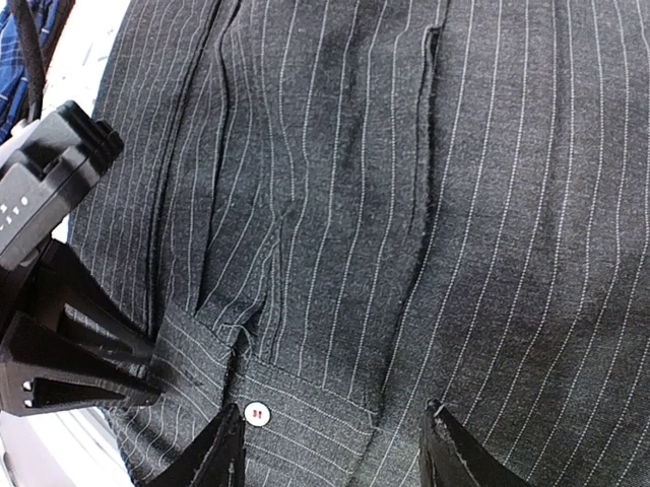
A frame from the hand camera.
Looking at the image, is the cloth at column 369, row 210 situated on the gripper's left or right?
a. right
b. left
a
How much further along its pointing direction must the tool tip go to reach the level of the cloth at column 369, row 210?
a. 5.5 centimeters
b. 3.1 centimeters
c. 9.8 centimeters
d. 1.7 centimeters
a
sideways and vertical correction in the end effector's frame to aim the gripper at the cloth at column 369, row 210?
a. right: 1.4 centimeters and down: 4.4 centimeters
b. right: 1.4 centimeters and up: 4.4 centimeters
b
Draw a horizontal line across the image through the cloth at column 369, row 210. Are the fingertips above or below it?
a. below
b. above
a
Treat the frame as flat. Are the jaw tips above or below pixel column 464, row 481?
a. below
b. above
b
